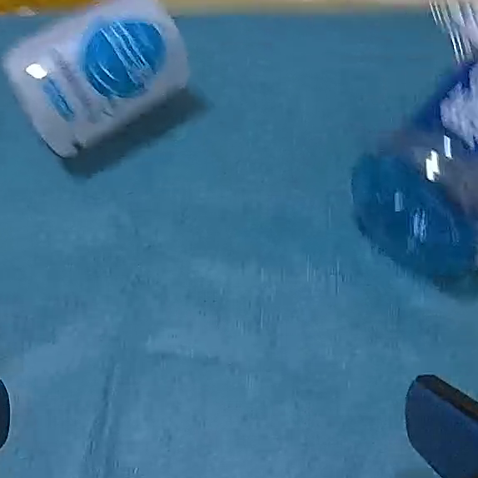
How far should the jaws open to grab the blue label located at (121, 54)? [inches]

1.5 inches wide.

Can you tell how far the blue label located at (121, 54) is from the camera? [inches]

It's about 10.7 inches away.

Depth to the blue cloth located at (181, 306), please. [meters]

Roughly 0.265 meters.

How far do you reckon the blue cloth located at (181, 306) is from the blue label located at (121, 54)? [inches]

Somewhere around 4.5 inches.

